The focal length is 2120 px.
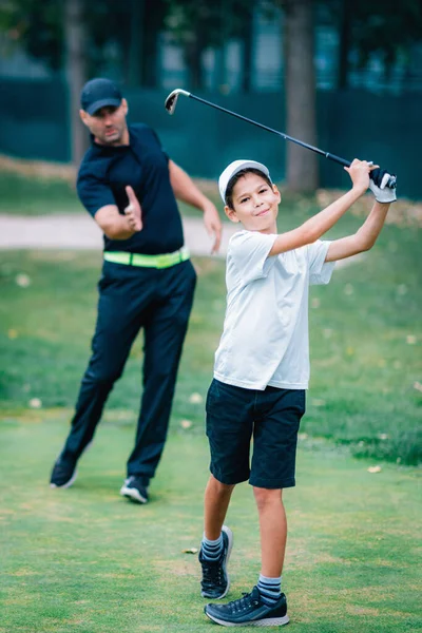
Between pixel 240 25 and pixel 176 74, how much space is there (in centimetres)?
996

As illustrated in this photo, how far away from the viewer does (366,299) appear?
2105 cm

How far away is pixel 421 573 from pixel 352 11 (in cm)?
3248

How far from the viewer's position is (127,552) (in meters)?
8.56

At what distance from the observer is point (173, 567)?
8.17m

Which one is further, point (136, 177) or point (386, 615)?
point (136, 177)

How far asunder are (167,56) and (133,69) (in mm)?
8031

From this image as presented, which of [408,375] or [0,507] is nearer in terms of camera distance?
[0,507]

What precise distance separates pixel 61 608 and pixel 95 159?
3309 mm

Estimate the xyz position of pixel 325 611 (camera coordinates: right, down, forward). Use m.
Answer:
(0.39, 1.00, 7.18)

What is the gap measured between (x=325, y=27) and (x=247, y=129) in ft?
22.7

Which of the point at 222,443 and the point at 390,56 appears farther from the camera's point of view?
the point at 390,56

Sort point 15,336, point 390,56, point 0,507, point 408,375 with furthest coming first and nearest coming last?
1. point 390,56
2. point 15,336
3. point 408,375
4. point 0,507

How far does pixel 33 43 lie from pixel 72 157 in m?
6.52

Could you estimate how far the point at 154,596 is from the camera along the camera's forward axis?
7.53 m

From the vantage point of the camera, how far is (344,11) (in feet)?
131

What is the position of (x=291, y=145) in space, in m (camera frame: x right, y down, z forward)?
(1.40, -2.97, 36.62)

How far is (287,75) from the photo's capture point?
117 feet

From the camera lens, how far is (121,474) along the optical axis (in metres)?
11.2

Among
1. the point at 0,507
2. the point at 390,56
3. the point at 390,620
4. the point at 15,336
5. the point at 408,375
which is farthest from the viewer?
the point at 390,56

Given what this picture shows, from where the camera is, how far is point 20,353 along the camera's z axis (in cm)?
1723

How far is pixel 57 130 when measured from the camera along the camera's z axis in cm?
5055

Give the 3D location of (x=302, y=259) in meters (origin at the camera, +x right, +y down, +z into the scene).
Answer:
(0.32, -0.20, 7.32)
